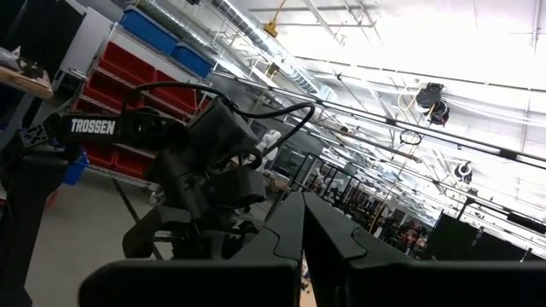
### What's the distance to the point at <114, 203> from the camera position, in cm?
The point at <114, 203> has a depth from the camera of 301.4 centimetres.

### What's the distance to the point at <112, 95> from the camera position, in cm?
The point at <112, 95> has a depth from the camera of 299.1 centimetres.

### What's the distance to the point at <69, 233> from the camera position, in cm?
The point at <69, 233> has a depth from the camera of 219.3 centimetres.

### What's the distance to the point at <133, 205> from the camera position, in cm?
The point at <133, 205> has a depth from the camera of 317.9 centimetres.

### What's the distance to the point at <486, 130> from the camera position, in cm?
The point at <486, 130> has a depth from the camera of 385.6 centimetres.

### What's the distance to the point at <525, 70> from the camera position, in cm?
The point at <525, 70> has a depth from the camera of 264.7 centimetres.

